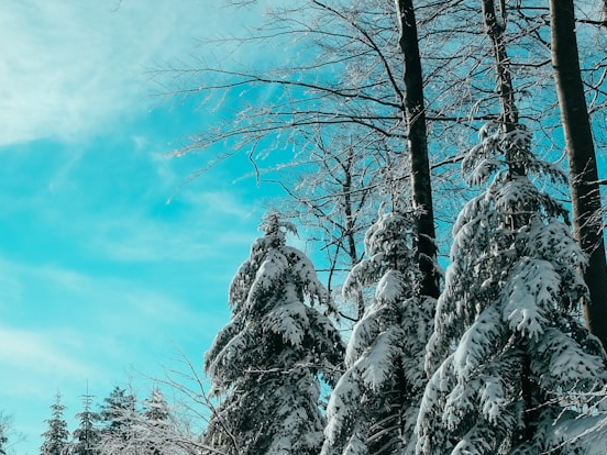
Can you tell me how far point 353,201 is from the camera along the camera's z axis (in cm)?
1524

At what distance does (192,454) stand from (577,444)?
5440 millimetres

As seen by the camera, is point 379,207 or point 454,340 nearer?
point 454,340

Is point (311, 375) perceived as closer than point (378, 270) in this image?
No

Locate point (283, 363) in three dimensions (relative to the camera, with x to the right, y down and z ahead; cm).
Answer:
(-37, 243, 1292)

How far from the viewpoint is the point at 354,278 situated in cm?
1082

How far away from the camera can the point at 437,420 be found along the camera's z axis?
7.80 m

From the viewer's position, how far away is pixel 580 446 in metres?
6.87

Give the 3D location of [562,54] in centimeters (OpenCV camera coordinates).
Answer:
(304, -203, 932)

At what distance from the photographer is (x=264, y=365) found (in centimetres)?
1307

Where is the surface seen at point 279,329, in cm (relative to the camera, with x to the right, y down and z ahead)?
(-42, 180, 1275)

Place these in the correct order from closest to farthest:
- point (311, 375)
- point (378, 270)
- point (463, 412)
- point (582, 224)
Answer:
point (463, 412)
point (582, 224)
point (378, 270)
point (311, 375)

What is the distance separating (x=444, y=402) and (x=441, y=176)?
6185mm

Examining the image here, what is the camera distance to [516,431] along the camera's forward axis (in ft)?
25.4

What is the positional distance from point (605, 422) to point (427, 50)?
8045 millimetres

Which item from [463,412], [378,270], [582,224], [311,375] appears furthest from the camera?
[311,375]

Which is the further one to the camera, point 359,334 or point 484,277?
point 359,334

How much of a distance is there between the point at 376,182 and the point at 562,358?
6.17 metres

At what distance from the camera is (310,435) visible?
39.3 feet

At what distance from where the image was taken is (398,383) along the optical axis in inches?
398

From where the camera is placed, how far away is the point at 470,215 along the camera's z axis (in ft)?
27.4

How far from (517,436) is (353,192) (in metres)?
6.26

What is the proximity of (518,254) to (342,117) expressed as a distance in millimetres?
4405
